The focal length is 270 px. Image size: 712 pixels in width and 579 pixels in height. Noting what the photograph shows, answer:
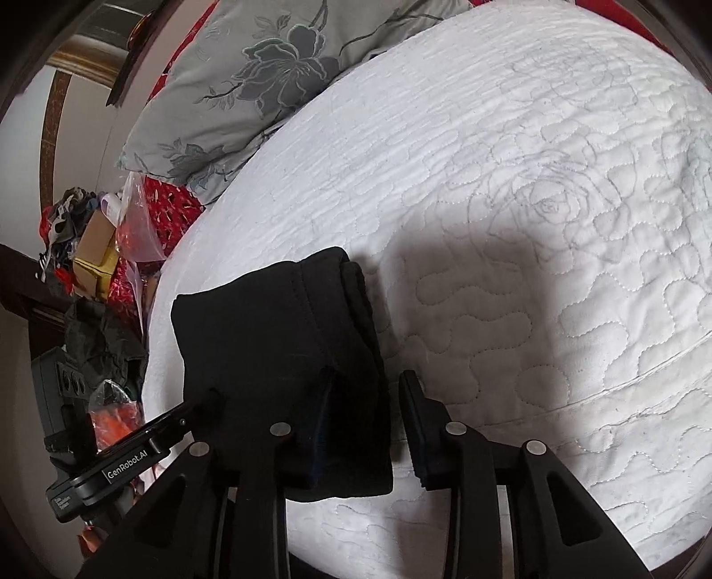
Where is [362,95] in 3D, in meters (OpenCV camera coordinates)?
(0.001, -0.219, 0.223)

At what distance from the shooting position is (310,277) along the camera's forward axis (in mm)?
138

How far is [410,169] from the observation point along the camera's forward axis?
15.3 centimetres

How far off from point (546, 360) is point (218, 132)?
1.672 feet

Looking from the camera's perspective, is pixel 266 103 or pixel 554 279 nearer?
pixel 554 279

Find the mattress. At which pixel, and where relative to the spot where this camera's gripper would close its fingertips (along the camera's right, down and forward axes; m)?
(534, 222), offset (0.075, -0.073, -0.029)

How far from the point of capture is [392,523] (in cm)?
10.9

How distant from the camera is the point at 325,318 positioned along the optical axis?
0.129 meters

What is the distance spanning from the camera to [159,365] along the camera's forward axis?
407 millimetres

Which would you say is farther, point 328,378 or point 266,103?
point 266,103

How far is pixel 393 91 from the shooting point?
192mm

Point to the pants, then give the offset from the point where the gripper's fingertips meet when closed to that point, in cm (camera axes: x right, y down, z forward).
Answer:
(258, 321), offset (-6.4, -2.7, 2.7)

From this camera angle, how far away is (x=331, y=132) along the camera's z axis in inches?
9.08

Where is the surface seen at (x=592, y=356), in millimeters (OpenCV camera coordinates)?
(86, 19, 74)

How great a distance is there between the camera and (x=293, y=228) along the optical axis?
21.5 cm

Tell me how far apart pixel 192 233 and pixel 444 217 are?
59.3 cm

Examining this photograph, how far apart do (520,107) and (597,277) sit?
0.113 metres

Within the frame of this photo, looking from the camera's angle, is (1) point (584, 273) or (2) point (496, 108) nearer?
(1) point (584, 273)
